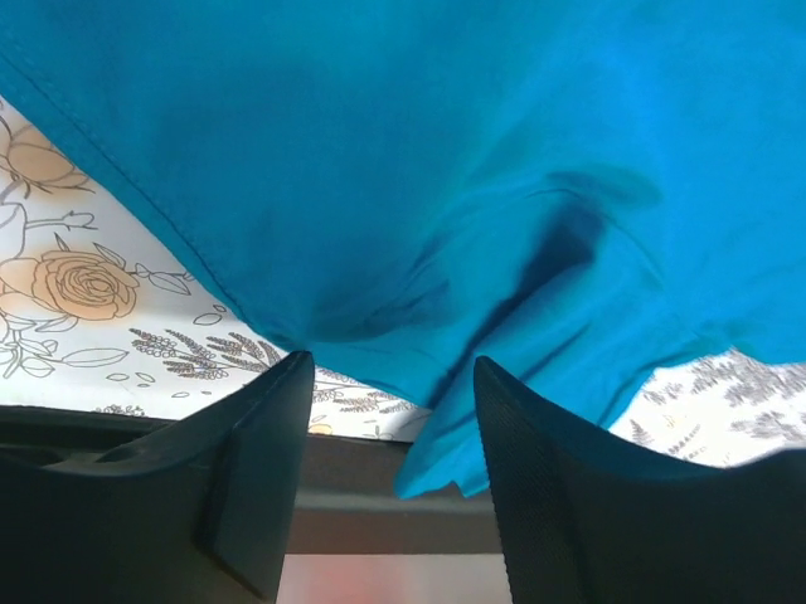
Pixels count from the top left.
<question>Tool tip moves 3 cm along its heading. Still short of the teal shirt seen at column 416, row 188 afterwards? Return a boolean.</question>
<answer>False</answer>
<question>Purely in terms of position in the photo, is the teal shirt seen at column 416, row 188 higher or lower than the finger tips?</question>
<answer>Higher</answer>
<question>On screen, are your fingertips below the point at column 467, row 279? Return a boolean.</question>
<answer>True</answer>
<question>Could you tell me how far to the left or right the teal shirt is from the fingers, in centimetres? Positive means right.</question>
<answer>+0.7</answer>
